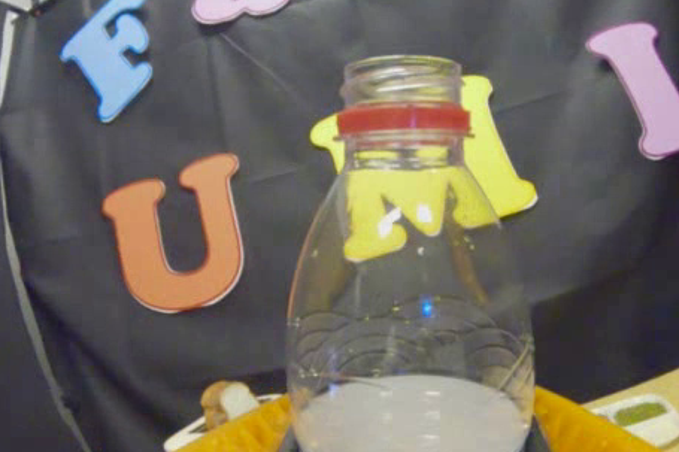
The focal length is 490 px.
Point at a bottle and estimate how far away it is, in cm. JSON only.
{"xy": [409, 318], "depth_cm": 9.9}
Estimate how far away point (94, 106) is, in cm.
92.9
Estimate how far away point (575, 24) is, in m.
0.858
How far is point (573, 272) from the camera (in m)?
0.767
